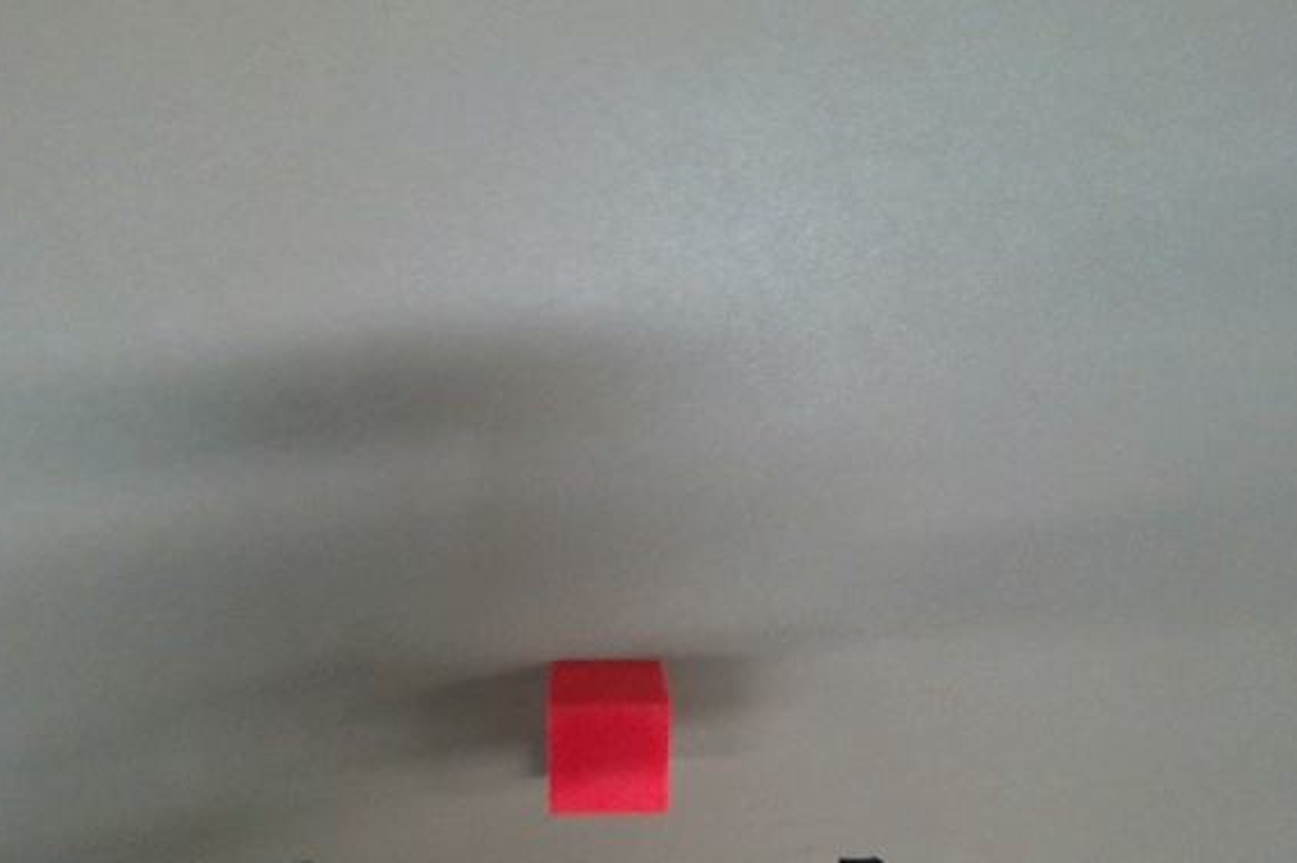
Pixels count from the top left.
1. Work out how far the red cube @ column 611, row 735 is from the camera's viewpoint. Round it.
I'd say 25 centimeters.
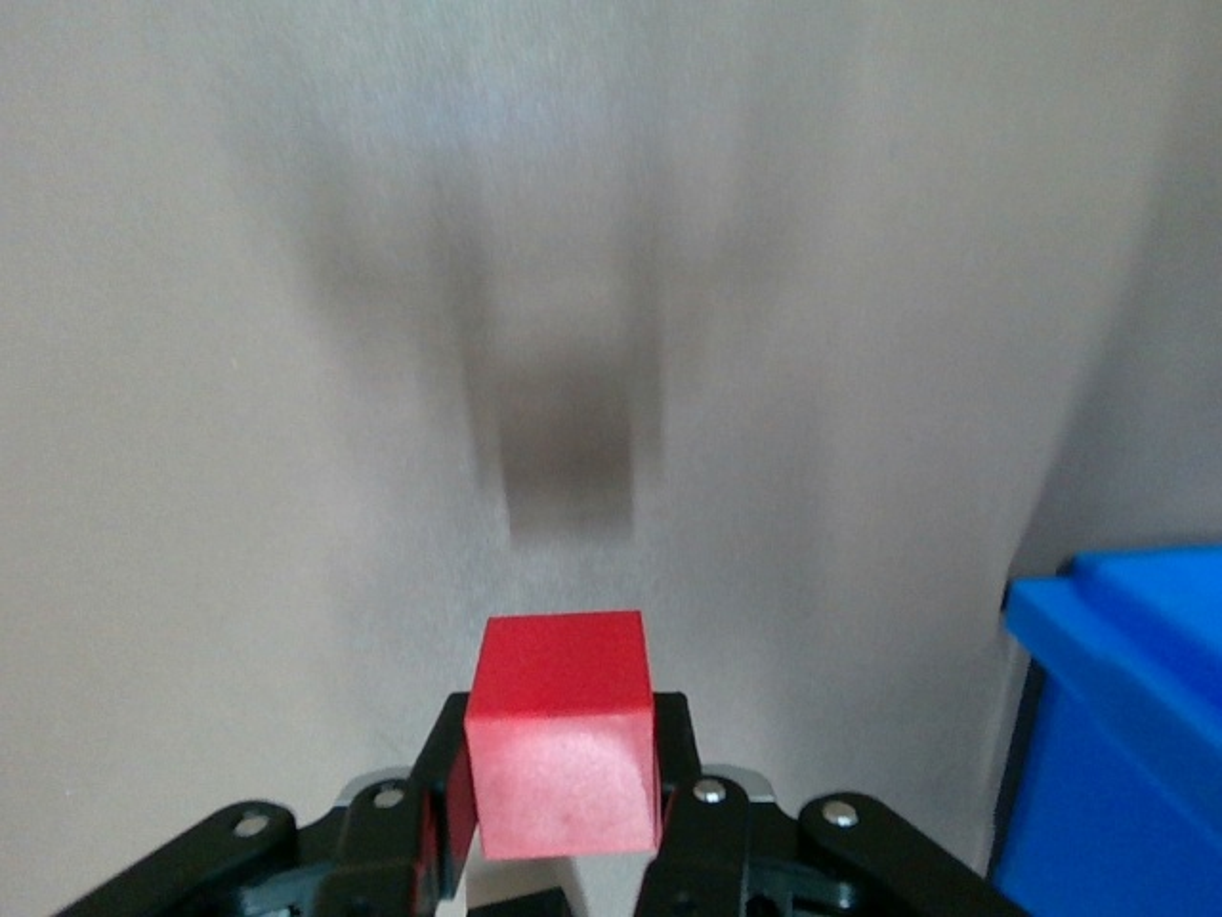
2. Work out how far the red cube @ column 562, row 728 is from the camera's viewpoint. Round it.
I'd say 13 centimeters.
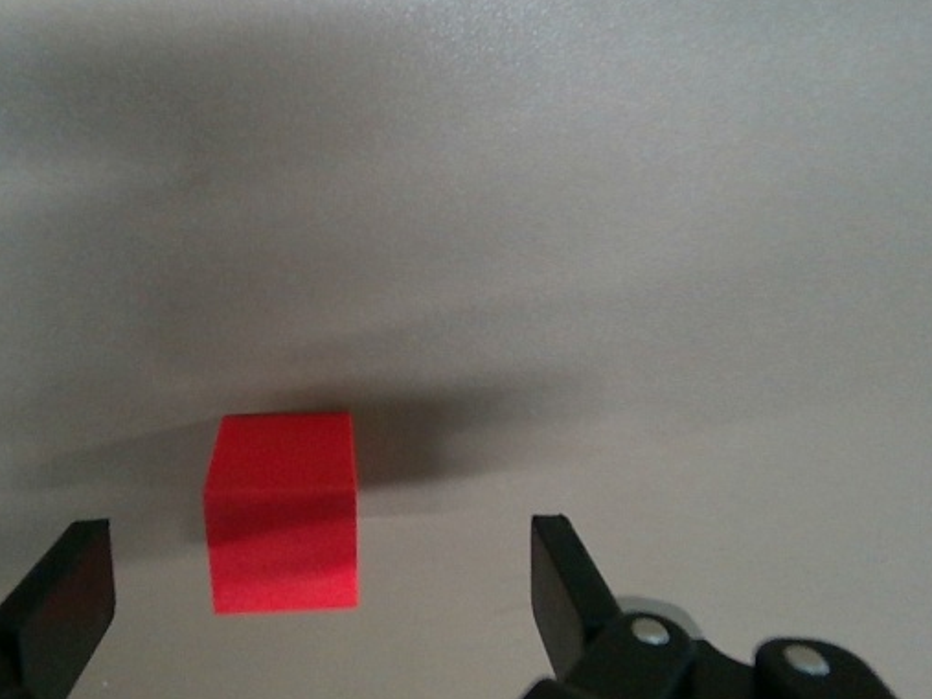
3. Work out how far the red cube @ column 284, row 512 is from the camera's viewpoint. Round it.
I'd say 16 centimeters.
